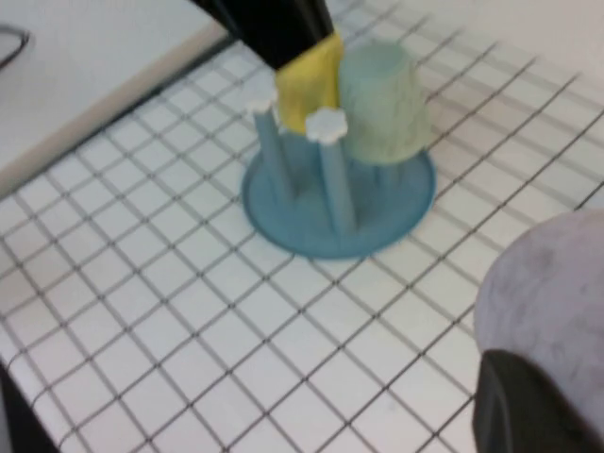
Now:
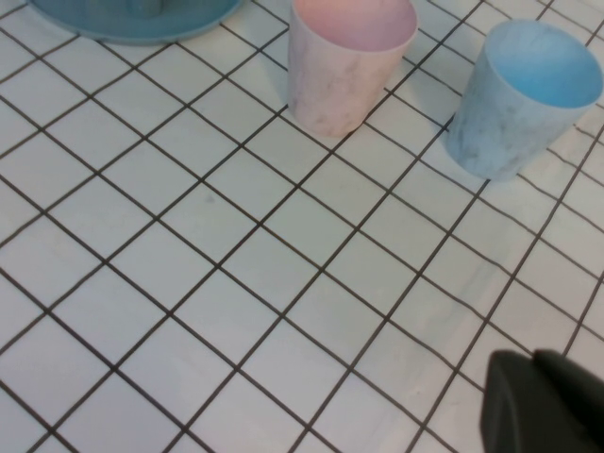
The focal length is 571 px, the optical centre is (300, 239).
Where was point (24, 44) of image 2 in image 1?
[255, 267]
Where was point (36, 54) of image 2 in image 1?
[263, 274]
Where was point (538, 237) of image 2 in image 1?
out of view
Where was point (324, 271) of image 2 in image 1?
out of view
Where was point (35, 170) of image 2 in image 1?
[261, 380]
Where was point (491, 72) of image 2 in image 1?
out of view
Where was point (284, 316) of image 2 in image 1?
out of view
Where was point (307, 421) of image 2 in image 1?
out of view
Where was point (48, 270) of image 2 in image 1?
out of view
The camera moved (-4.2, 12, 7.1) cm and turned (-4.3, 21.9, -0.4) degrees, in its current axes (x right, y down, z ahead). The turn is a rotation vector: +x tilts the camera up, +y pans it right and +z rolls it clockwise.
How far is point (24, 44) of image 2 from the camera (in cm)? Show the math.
Same point in image 1: (255, 267)
Lens distortion: small
Without the rotation = (255, 267) rotated by (4.3, -21.9, 0.4) degrees = (16, 223)
Disparity in y = 223 − 44 = 179 px
Pixels from centre = 223 − 239 = -16 px
Depth = (focal length × move down − pixels from centre × move ahead) / disparity = (571 × 12 − (-16) × 7.1) / 179 = (6852 − (-113.6)) / 179 = 6965.6 / 179 = 38.9 cm
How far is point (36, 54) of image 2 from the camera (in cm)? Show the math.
Same point in image 1: (263, 274)
Lens distortion: small
Without the rotation = (263, 274) rotated by (4.3, -21.9, 0.4) degrees = (26, 231)
Disparity in y = 231 − 54 = 177 px
Pixels from centre = 231 − 239 = -8 px
Depth = (focal length × move down − pixels from centre × move ahead) / disparity = (571 × 12 − (-8) × 7.1) / 177 = (6852 − (-56.8)) / 177 = 6908.8 / 177 = 39.0 cm
